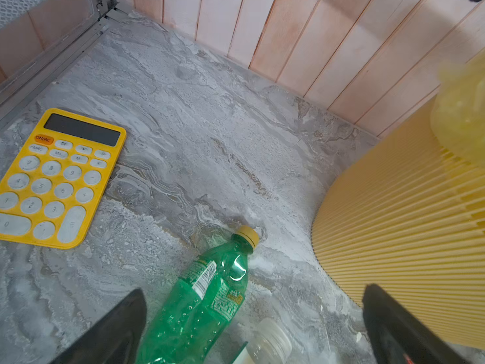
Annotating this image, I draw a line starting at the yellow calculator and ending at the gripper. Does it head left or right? Right
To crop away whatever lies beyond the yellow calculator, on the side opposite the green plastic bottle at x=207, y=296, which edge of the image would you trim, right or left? Left
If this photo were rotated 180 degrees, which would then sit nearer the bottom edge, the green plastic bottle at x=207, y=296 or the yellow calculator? The yellow calculator
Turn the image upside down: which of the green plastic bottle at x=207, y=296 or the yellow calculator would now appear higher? The green plastic bottle
